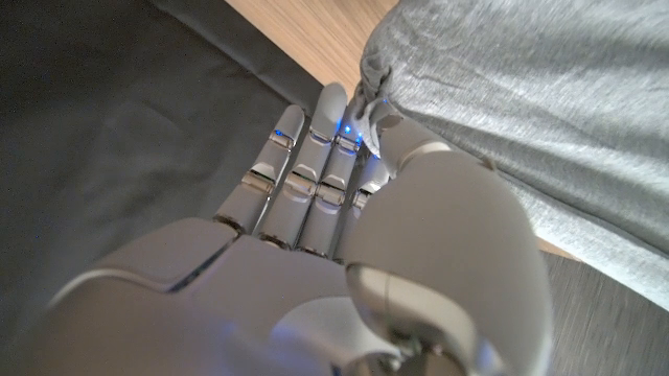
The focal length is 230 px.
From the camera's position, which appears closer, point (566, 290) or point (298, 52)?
point (298, 52)

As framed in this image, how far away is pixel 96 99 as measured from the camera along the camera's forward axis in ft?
0.739

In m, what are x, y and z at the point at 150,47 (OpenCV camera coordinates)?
(-0.186, -0.140, 0.240)

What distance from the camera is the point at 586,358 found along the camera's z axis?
3.909 ft

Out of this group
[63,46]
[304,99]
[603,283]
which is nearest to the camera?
[63,46]

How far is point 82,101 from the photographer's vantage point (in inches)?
8.68

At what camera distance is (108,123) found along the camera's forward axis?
23.1cm

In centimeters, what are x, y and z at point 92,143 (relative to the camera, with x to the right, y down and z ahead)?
(-23.3, -4.6, 22.8)

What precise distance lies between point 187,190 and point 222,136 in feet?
0.235

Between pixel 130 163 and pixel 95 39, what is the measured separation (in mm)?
109

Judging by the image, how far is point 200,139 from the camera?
27.1 cm

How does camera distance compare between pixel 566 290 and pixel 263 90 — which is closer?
pixel 263 90

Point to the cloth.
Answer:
(544,104)

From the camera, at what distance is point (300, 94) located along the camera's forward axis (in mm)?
325

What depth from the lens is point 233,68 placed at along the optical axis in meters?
0.280

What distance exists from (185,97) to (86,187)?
0.127 metres

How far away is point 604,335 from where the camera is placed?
1.166 metres

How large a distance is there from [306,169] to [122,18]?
0.868 feet
